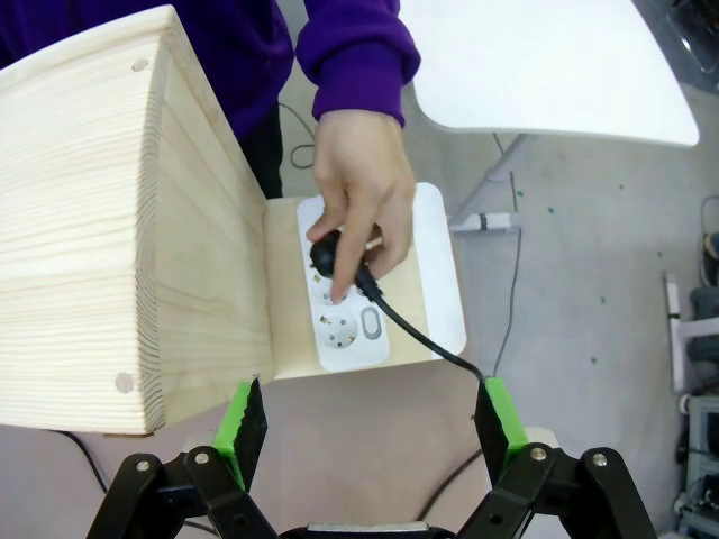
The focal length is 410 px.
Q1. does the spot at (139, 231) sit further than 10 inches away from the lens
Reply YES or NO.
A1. NO

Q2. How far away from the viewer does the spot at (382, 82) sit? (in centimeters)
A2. Depth: 28.2 centimeters.

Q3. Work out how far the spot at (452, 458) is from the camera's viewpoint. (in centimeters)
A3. The spot at (452, 458) sits about 45.4 centimeters away.

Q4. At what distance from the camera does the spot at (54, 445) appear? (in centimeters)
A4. The depth is 42.6 centimeters.

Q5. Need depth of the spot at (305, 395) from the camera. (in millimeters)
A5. I'd estimate 460 millimeters.

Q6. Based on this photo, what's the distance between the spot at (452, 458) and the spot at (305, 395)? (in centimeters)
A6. 19.4 centimeters or so.

